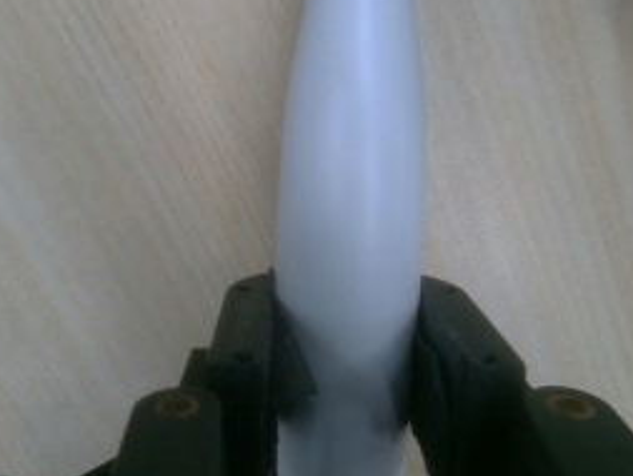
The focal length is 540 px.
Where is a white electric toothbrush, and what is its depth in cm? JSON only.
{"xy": [349, 219], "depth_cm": 8.5}
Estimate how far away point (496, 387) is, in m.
0.072
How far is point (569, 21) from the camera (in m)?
0.118
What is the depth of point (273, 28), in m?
0.114
